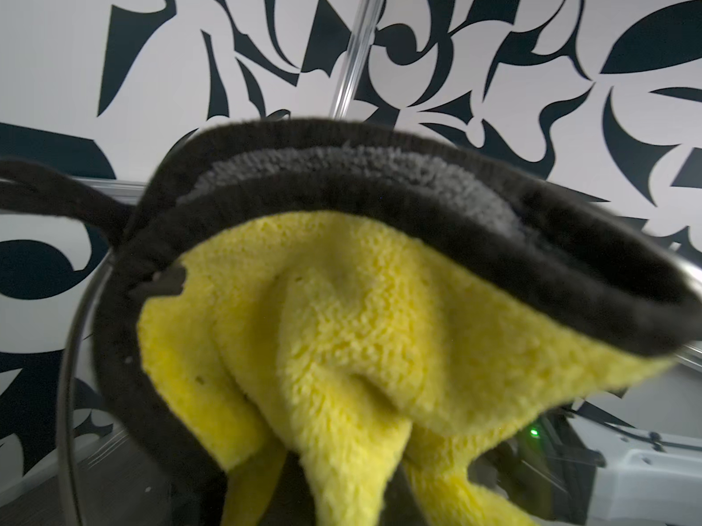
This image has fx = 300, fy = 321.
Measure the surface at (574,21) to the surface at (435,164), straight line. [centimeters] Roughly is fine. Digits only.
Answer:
73
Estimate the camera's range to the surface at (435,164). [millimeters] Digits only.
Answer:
62
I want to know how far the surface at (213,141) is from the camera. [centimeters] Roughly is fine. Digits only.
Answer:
7
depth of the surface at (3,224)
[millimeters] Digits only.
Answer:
308
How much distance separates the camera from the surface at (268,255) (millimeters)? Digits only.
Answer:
69
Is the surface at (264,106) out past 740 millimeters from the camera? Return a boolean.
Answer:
False
